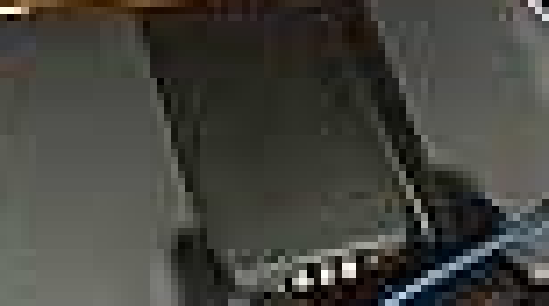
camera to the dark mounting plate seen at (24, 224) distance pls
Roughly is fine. Roughly 0.40 m
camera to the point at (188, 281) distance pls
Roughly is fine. Roughly 0.42 m
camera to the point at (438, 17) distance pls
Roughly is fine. Roughly 0.57 m
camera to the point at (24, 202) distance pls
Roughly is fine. Roughly 0.41 m
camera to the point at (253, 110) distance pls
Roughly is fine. Roughly 0.51 m
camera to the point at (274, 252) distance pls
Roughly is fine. Roughly 0.47 m
